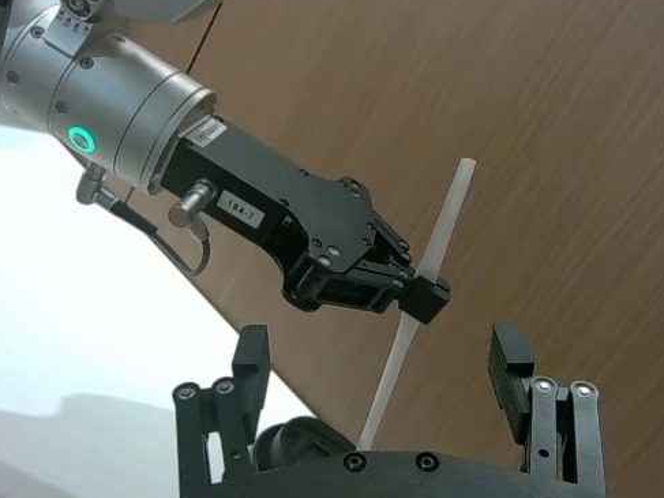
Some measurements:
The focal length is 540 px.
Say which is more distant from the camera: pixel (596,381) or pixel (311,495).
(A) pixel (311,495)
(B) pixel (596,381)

B

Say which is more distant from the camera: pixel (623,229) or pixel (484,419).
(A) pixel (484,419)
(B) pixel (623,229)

A

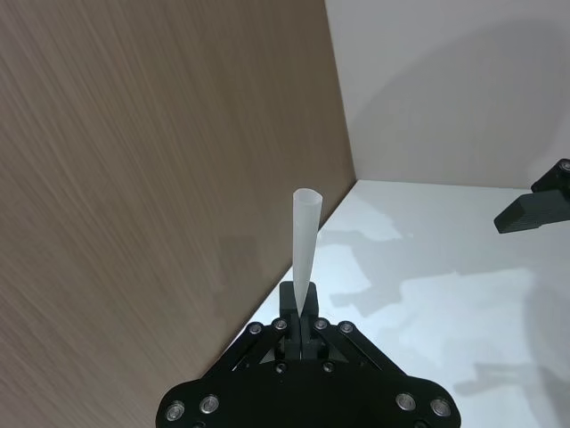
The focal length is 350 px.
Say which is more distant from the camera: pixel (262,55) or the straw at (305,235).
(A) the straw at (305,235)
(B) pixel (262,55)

B

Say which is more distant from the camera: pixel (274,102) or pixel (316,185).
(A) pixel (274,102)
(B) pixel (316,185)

B

